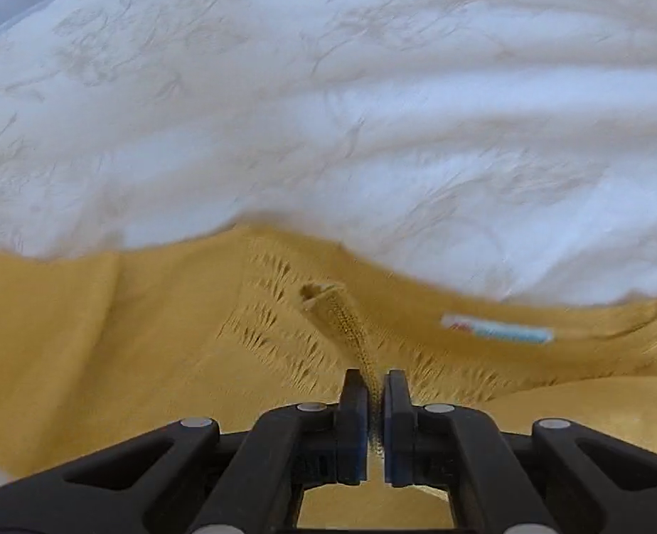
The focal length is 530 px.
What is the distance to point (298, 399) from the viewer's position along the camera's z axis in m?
0.256

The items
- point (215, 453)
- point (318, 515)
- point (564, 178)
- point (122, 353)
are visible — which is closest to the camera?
point (215, 453)

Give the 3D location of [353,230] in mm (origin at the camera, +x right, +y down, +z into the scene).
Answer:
(14, -21, 308)

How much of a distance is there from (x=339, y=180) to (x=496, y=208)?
98 mm

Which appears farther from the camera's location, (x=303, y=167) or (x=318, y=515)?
(x=303, y=167)

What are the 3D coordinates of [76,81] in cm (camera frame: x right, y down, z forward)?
(-23.3, -16.7, 42.6)

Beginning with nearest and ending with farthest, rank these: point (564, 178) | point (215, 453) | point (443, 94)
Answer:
1. point (215, 453)
2. point (564, 178)
3. point (443, 94)

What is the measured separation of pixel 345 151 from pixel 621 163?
0.615 feet

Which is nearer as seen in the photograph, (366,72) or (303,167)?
(303,167)

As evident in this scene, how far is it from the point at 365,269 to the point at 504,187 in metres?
0.102

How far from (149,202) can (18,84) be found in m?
0.252

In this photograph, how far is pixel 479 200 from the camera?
1.007 ft

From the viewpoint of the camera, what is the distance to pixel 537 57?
0.383 meters

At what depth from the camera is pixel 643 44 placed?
383 millimetres

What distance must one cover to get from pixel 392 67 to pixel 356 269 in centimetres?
18.4

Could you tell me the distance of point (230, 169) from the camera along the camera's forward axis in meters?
0.343

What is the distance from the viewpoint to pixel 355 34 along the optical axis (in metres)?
0.420

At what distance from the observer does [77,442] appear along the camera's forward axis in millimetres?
250

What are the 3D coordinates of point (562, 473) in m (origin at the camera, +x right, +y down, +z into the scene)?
(0.036, 0.032, 0.073)

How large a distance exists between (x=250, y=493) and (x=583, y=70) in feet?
1.352

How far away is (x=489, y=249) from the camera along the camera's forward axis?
0.290m

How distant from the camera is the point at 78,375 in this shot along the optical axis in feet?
0.860

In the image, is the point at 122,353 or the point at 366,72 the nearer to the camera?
the point at 122,353
